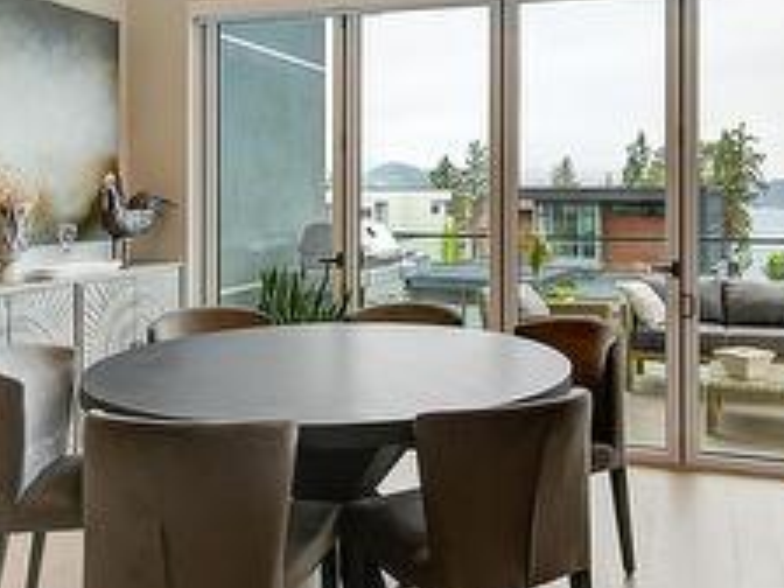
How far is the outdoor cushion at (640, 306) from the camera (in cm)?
416.8
